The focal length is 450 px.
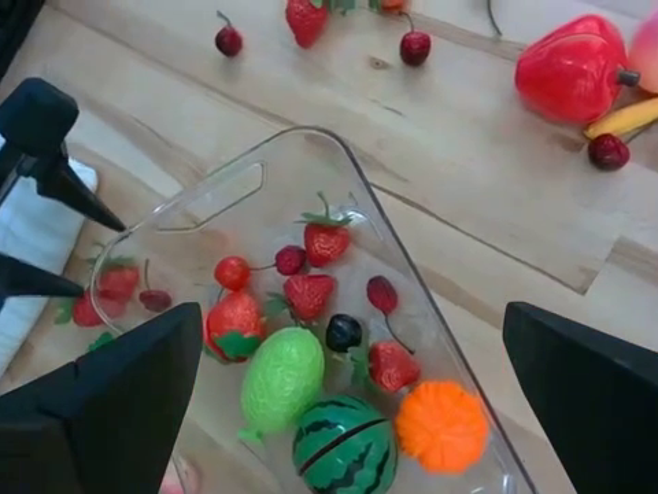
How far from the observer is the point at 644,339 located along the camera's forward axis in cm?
26.3

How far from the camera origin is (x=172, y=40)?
0.401m

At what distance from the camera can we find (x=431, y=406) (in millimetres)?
259

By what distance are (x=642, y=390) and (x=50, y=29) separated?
1.861 feet

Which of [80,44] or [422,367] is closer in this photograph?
[422,367]

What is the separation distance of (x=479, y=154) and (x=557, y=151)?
0.049 metres

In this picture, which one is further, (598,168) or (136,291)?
(136,291)

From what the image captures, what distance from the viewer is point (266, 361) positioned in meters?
0.280

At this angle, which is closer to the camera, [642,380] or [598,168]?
[642,380]

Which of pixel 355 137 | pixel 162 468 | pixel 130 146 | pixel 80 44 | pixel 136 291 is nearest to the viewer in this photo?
pixel 162 468

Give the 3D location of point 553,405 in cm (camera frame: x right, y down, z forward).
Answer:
(4.5, 3.2, 9.1)

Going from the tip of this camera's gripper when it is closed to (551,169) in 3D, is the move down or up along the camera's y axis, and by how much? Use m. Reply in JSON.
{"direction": "up", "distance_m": 0.068}

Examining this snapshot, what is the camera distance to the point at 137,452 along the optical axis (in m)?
0.075

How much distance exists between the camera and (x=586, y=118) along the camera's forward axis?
26.6 centimetres

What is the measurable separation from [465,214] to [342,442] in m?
0.165

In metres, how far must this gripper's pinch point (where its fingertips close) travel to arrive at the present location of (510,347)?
0.035

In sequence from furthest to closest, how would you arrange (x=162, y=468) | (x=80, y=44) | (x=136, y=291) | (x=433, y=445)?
1. (x=80, y=44)
2. (x=136, y=291)
3. (x=433, y=445)
4. (x=162, y=468)

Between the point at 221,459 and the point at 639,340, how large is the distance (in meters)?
0.288

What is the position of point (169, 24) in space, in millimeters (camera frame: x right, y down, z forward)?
(-147, -205, 404)

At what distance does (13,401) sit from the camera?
6.0cm

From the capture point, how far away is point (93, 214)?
1.035 ft

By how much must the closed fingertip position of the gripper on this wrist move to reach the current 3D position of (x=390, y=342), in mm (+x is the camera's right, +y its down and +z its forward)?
(30, 45, 183)

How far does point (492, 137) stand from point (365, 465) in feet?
0.731

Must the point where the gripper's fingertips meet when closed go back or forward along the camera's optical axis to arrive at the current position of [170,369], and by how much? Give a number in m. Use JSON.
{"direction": "back", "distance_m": 0.023}

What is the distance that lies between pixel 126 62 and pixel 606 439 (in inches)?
18.13

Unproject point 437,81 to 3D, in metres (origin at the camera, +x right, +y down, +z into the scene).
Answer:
(0.079, -0.120, 0.322)

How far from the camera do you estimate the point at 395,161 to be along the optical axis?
0.323 m
